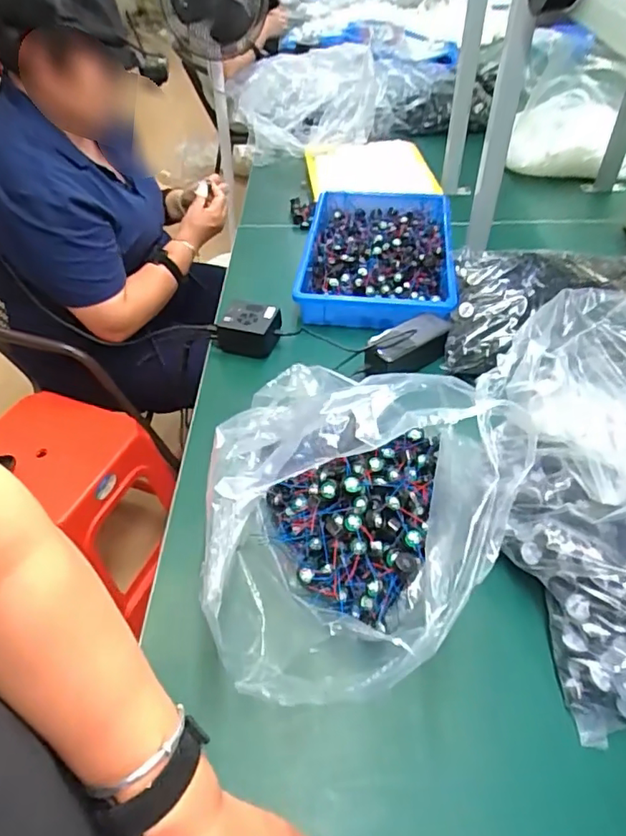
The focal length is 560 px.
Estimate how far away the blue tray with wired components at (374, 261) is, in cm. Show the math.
Opposite edges: (293, 286), (457, 286)
True size: about 28.3 cm
Size in the image = 457 - 293 = 164 px
Depth = focal length * true size / size in the image = 560 * 28.3 / 164 = 96.6 cm
